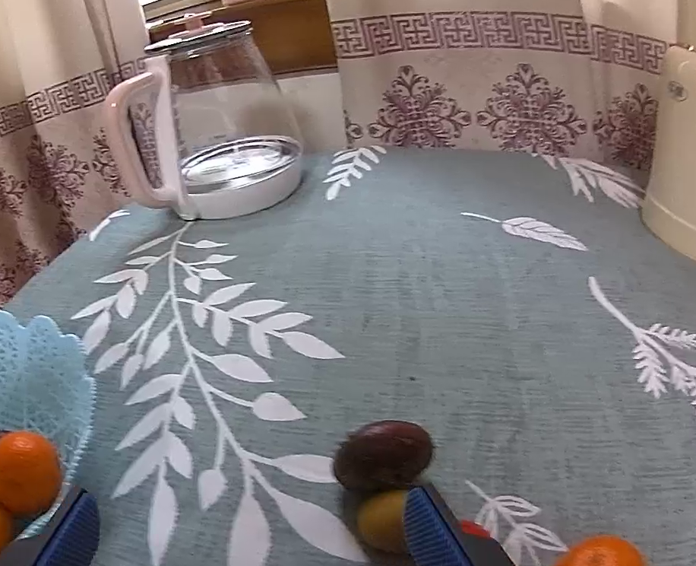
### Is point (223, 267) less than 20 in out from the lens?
Yes

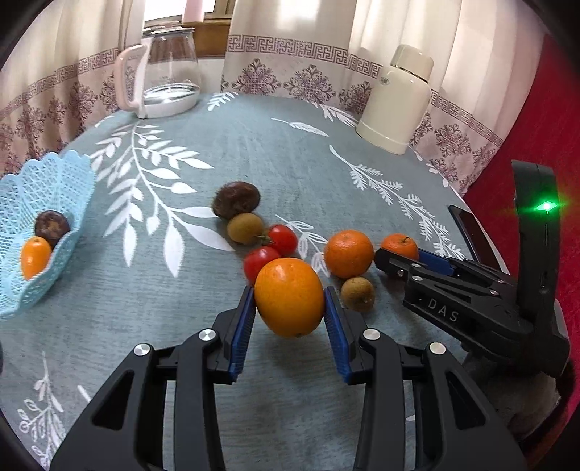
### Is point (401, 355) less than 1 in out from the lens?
No

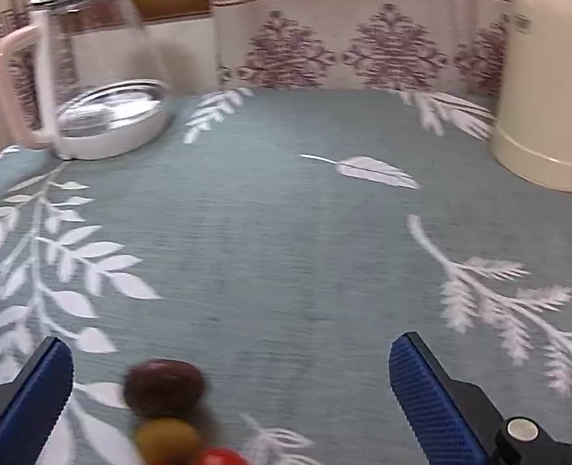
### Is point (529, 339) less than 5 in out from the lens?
No

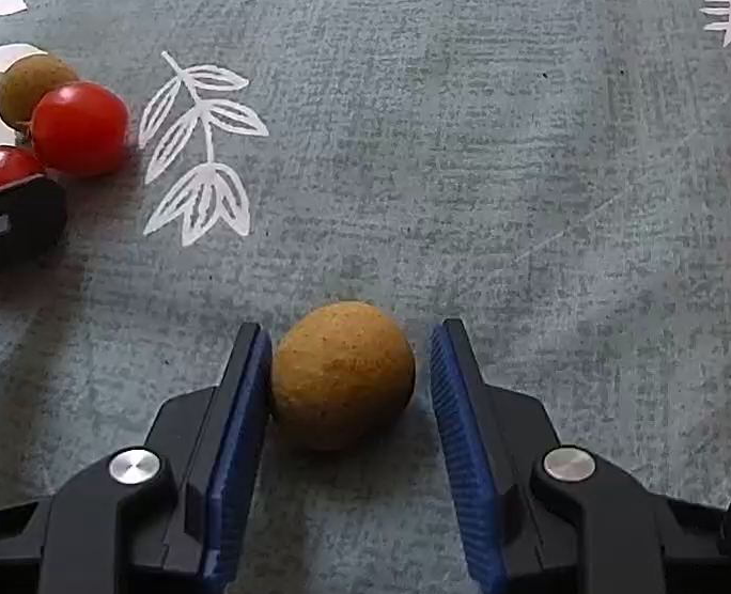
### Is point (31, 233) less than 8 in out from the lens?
Yes

